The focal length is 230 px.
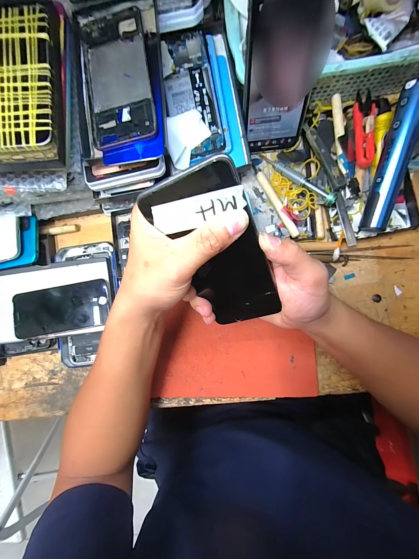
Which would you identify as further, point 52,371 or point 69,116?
point 52,371

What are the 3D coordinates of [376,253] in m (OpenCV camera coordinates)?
(0.222, -0.031, 0.324)

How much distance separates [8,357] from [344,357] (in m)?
0.454

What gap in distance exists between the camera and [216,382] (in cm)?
30.4

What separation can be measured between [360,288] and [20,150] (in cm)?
42.2

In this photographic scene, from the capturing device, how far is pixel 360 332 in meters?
0.237

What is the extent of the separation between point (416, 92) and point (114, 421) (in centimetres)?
48.3

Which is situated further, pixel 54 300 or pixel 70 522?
pixel 54 300

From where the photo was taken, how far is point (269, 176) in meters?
0.349

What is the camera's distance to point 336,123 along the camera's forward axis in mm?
326

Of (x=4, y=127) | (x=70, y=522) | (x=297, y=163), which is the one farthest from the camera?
(x=297, y=163)

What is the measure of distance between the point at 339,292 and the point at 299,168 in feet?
0.589

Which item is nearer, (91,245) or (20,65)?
(20,65)

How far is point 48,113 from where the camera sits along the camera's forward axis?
241 mm

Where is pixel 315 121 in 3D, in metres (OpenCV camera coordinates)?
(0.140, -0.206, 0.337)

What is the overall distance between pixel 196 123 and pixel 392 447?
2.772 ft

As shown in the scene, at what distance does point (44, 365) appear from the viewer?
326 mm

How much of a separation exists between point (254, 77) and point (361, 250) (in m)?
0.244

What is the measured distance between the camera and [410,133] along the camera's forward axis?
0.285 metres

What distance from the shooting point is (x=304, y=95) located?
293 millimetres

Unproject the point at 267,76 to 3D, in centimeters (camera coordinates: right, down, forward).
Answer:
(6.2, -21.9, 27.9)

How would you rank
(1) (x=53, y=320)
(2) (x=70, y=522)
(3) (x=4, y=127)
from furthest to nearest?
(1) (x=53, y=320) → (3) (x=4, y=127) → (2) (x=70, y=522)

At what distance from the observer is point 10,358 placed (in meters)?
0.327
